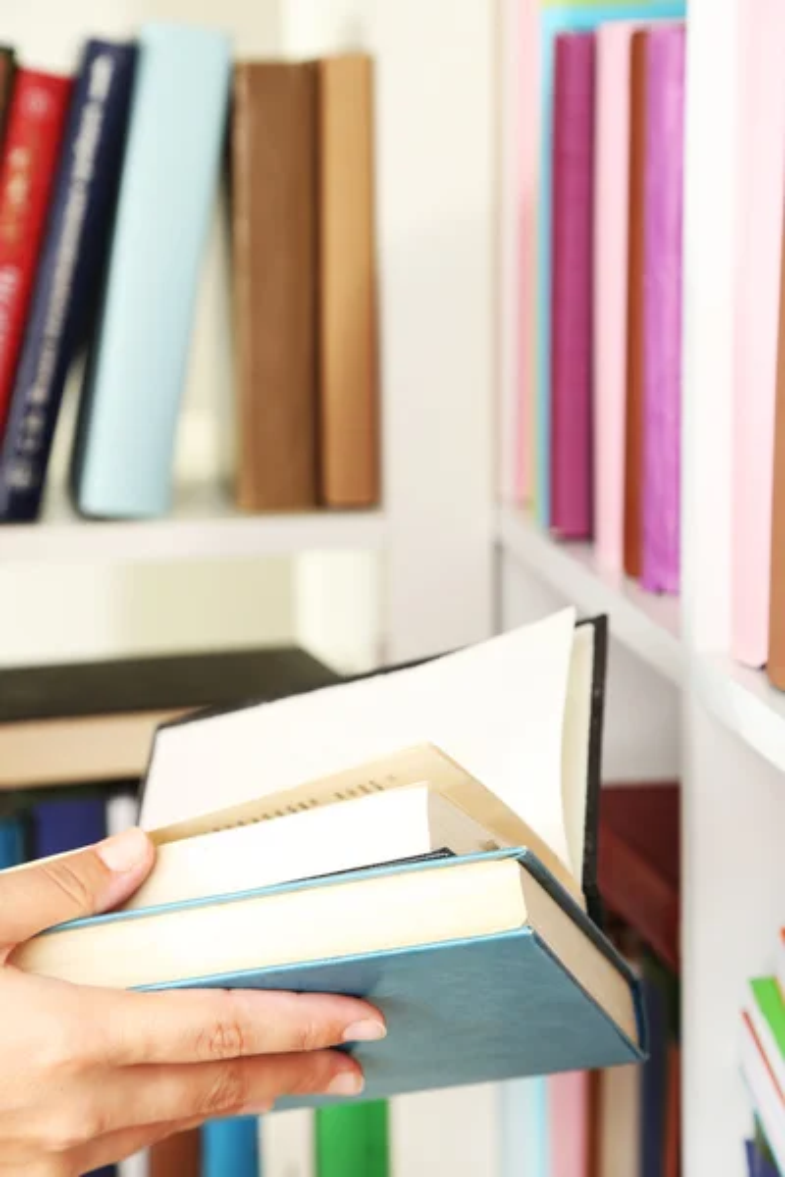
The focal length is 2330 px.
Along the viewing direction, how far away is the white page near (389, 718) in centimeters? The photo places the white page near (389, 718) at a depth of 85 cm.
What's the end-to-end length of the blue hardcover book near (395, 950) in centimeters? Along its longest axis, the blue hardcover book near (395, 950) measures 20 cm.
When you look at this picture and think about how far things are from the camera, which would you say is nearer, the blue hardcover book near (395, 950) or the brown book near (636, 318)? Between the blue hardcover book near (395, 950) and the brown book near (636, 318), the lens is nearest to the blue hardcover book.
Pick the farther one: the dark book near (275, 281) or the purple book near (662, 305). Between the dark book near (275, 281) and the purple book near (662, 305), the object deeper in the scene is the dark book.
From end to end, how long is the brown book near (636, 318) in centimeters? The real-world length of the brown book near (636, 318) comes to approximately 21 cm.
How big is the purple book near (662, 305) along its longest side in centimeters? Taking its longest dimension, the purple book near (662, 305) measures about 21 cm.
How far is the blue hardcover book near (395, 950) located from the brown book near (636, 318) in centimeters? The straight-line distance between the blue hardcover book near (395, 950) and the brown book near (636, 318) is 30 cm.
